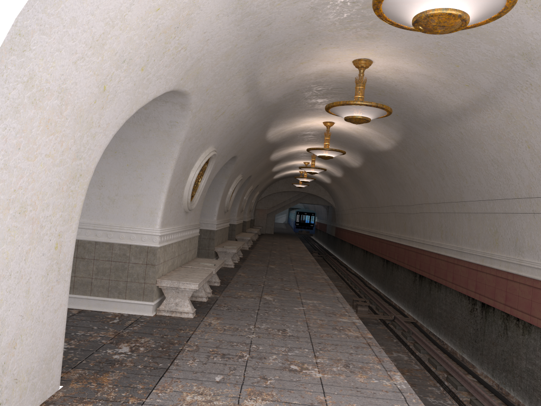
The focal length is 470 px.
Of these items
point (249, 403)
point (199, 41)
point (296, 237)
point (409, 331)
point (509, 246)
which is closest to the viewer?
point (249, 403)

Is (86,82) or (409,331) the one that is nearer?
(86,82)

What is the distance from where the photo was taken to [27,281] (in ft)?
10.5

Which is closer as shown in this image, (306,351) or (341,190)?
(306,351)

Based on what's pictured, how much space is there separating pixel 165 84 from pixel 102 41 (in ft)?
4.67

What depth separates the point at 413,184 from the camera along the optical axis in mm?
12474

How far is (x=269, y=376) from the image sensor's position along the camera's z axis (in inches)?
182

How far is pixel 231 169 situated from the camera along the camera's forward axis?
39.6ft

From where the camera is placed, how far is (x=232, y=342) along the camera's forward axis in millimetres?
5650

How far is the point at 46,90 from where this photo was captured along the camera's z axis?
2.84 metres

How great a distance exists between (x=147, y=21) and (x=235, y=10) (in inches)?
45.7

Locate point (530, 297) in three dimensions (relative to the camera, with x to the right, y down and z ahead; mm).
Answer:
(3957, 1445, 7139)

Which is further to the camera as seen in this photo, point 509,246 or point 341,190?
point 341,190

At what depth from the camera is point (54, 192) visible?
3372 millimetres

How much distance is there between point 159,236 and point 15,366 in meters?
3.55

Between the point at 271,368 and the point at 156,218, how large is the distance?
2834 millimetres

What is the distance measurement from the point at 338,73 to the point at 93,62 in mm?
5259

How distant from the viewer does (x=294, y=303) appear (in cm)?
849

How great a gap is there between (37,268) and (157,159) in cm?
332

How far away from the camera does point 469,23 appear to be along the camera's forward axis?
138 inches

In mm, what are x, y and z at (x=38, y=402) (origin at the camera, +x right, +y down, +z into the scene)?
(-1747, 1504, 3533)

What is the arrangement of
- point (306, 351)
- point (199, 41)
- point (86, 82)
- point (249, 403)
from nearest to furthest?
1. point (86, 82)
2. point (249, 403)
3. point (199, 41)
4. point (306, 351)

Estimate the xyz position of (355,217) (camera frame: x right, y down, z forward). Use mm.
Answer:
(4295, 731, 23585)
